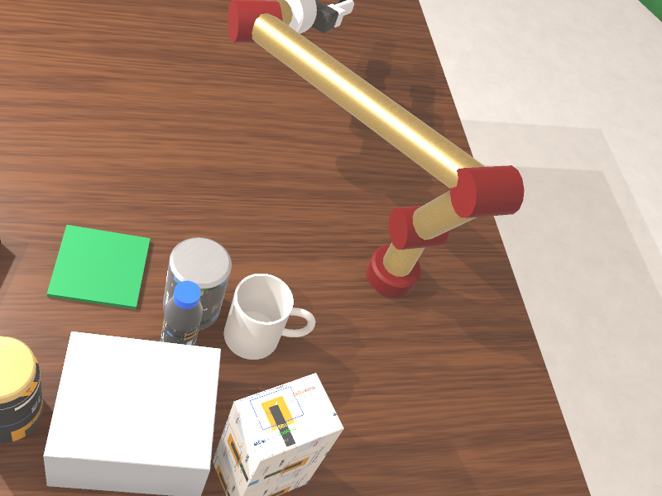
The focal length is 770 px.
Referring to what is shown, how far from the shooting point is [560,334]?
6.948ft

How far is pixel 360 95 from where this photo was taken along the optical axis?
3.049 ft

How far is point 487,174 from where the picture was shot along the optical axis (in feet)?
2.750

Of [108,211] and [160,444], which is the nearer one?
[160,444]

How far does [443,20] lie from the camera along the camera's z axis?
284.1 cm

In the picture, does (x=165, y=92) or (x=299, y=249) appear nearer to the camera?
(x=299, y=249)

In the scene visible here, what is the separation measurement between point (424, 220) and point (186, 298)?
0.308 m

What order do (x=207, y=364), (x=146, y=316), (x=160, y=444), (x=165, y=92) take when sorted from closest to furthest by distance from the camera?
(x=160, y=444) → (x=207, y=364) → (x=146, y=316) → (x=165, y=92)

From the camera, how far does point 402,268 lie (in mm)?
1061

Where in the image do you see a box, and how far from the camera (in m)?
[276, 439], 0.751 m

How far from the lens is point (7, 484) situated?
0.826 metres

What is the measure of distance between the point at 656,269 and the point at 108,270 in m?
1.874

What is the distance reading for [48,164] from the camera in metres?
1.082

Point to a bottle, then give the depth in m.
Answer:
[183, 315], 0.879 m

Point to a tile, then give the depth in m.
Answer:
[99, 267], 0.999 m

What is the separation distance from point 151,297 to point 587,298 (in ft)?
5.122

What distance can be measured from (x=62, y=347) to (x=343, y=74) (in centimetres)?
47.7

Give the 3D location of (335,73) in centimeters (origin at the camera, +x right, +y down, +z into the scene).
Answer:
(0.6, -21.5, 95.1)

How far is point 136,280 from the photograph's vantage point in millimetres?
1001

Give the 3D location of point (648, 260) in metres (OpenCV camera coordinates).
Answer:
(0.978, 0.040, 2.373)
